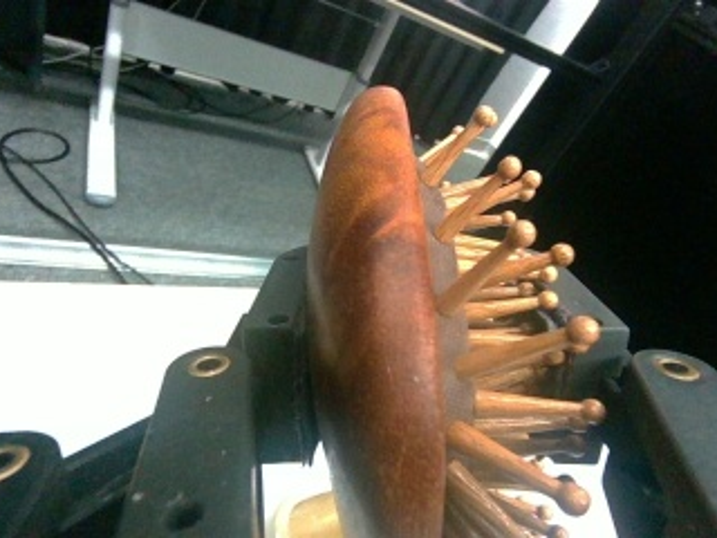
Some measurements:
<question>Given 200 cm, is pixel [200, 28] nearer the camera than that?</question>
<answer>yep</answer>
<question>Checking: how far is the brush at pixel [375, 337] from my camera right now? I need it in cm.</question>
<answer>6.4 cm, roughly.</answer>
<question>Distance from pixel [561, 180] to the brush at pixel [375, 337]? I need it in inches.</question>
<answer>I'd say 56.9 in.</answer>
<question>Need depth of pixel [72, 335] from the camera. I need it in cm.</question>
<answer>It's roughly 32.2 cm from the lens.</answer>
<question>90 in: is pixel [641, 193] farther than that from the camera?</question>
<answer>nope</answer>
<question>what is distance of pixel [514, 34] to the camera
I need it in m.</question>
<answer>Approximately 1.076 m.</answer>
